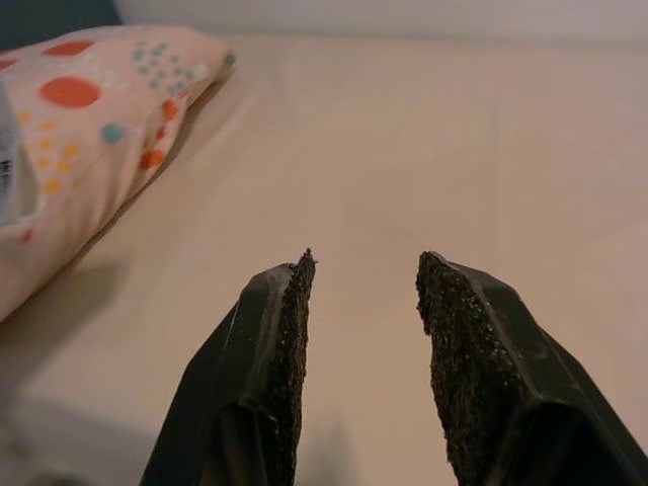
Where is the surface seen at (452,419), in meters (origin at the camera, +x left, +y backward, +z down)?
(-0.025, -0.082, 0.036)

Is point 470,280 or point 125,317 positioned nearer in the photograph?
point 470,280

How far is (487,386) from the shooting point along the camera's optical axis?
2.66 inches

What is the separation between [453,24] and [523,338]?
3.084 feet

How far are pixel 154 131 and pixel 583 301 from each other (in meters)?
0.548

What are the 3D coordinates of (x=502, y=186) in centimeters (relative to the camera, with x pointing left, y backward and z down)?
(-22.1, -51.2, -6.6)

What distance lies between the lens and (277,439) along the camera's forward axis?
0.064 metres

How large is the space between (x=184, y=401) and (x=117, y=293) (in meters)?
0.428

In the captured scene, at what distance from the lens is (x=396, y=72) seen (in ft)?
2.587

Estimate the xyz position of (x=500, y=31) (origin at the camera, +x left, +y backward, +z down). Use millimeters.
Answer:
(-362, -845, -428)

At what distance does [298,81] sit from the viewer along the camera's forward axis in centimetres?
77.2

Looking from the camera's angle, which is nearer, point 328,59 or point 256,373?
point 256,373

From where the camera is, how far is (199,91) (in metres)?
0.682

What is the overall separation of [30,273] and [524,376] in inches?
18.29

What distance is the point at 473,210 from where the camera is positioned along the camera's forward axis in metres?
0.488

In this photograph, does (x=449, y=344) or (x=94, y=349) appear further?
(x=94, y=349)

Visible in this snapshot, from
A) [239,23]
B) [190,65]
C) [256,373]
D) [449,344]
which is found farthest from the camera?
[239,23]

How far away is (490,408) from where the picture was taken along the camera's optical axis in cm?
6.7

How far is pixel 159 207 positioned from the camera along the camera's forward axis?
532mm

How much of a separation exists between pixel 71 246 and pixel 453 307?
0.481 m

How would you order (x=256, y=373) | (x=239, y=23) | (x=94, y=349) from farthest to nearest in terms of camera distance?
(x=239, y=23)
(x=94, y=349)
(x=256, y=373)

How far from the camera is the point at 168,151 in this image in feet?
1.942
